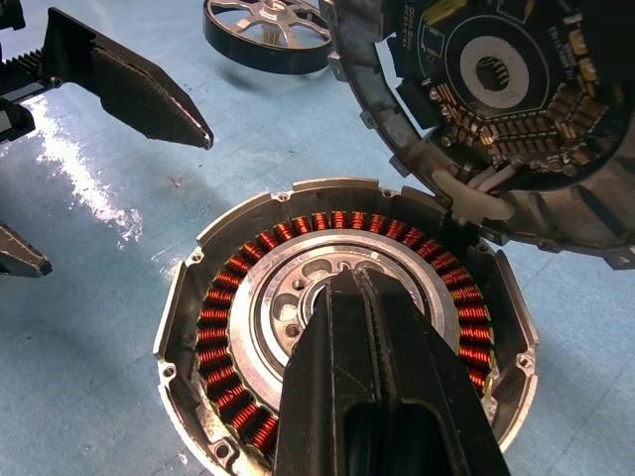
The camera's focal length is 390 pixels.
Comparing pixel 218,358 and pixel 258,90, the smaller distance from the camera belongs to pixel 218,358.
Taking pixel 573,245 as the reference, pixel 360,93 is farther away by 2.7 centimetres.
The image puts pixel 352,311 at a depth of 7.8 centimetres.
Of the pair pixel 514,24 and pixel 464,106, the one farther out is pixel 464,106.
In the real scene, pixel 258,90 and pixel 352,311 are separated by 20.9 centimetres, point to point.
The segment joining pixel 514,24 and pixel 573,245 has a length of 5.2 centimetres.
